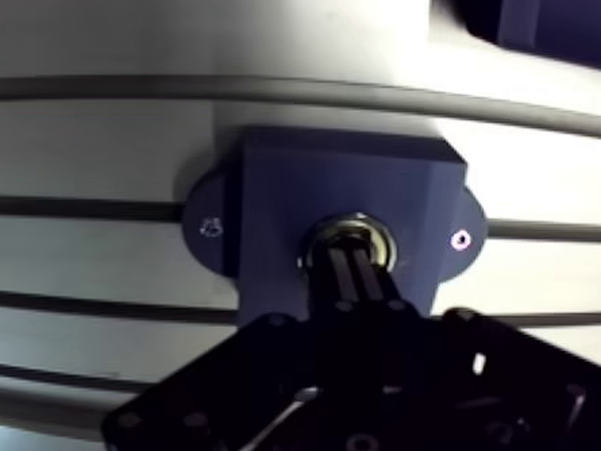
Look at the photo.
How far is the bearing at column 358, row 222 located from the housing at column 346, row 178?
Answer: 0.015 m
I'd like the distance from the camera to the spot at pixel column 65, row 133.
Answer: 0.177 m
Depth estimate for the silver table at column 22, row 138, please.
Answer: 0.176 m
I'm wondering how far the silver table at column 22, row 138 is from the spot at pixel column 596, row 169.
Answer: 0.236 m
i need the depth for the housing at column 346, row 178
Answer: 0.168 m
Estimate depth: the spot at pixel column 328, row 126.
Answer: 0.183 m
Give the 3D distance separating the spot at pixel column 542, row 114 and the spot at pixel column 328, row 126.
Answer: 0.089 m
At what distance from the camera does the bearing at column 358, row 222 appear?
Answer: 0.173 m
